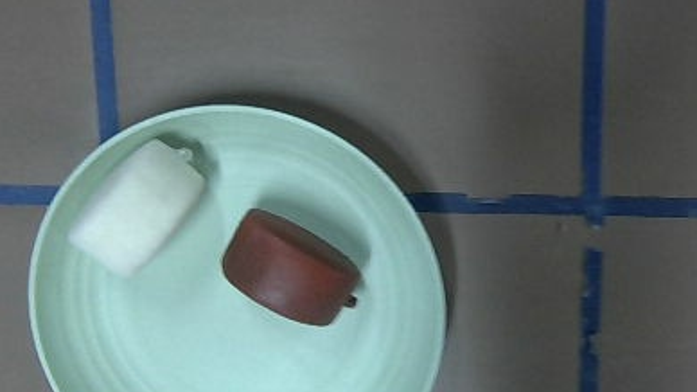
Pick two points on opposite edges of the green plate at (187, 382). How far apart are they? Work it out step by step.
True size: about 20.3 cm
Opposite edges: (29, 279), (444, 329)
Apparent size = sqrt((444 - 29)^2 + (329 - 279)^2) = 418 px
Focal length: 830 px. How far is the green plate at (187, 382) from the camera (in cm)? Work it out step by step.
Distance from the camera = focal length * true size / apparent size = 830 * 20.3 / 418 = 40.3 cm
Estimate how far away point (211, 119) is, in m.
0.396
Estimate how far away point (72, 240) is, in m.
0.394
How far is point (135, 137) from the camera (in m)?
0.395
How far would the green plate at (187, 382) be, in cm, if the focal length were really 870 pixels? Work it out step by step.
Distance from the camera = focal length * true size / apparent size = 870 * 20.3 / 418 = 42.3 cm
